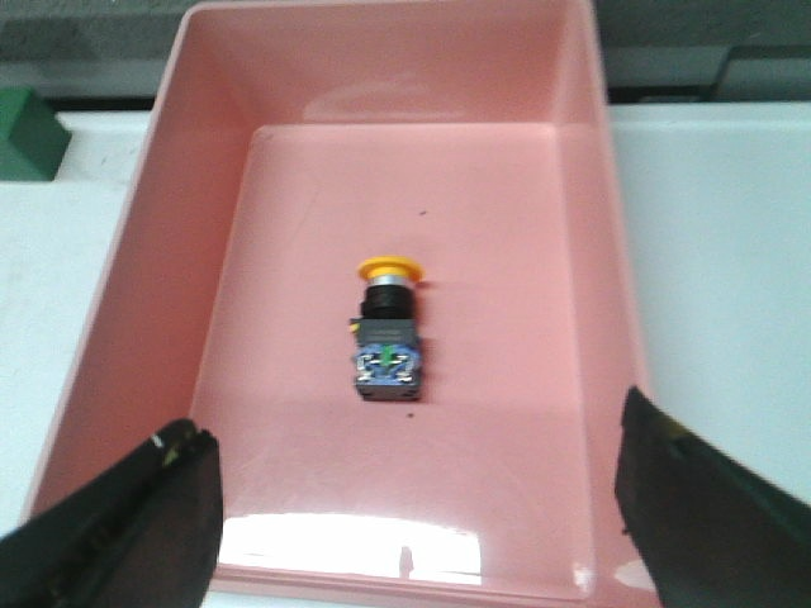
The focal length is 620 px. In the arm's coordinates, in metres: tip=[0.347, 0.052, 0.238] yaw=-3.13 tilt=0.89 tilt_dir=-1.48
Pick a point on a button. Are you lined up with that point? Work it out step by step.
Button: pixel (387, 335)
Going straight down, the gripper lands at: (462, 578)
Gap right in the picture: about -0.033 m
Gap up in the picture: about 0.114 m
Picture right, in the arm's axes = (cos(yaw), sin(yaw)) = (cos(-3.13), sin(-3.13)) = (-1.000, -0.012)
Picture up, in the arm's axes = (-sin(yaw), cos(yaw)) = (0.012, -1.000)
Move = gap right * picture right + gap up * picture up = -0.033 * (-1.000, -0.012) + 0.114 * (0.012, -1.000) = (0.034, -0.114) m
Target = tip + move = (0.347, 0.052) + (0.034, -0.114) = (0.381, -0.062) m
Distance to move = sqrt(0.034^2 + (-0.114)^2) = 0.119 m
Lined up (within 0.02 m)? 0.119 >= 0.02, so no
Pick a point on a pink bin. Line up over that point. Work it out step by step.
Pink bin: pixel (596, 166)
Going straight down, the gripper lands at: (462, 578)
Gap right in the picture: about 0.081 m
Gap up in the picture: about 0.182 m
Picture right, in the arm's axes = (cos(yaw), sin(yaw)) = (cos(-3.13), sin(-3.13)) = (-1.000, -0.012)
Picture up, in the arm's axes = (-sin(yaw), cos(yaw)) = (0.012, -1.000)
Move = gap right * picture right + gap up * picture up = 0.081 * (-1.000, -0.012) + 0.182 * (0.012, -1.000) = (-0.079, -0.183) m
Target = tip + move = (0.347, 0.052) + (-0.079, -0.183) = (0.268, -0.131) m
Distance to move = sqrt((-0.079)^2 + (-0.183)^2) = 0.199 m
Already lined up (within 0.02 m)? 0.199 >= 0.02, so no
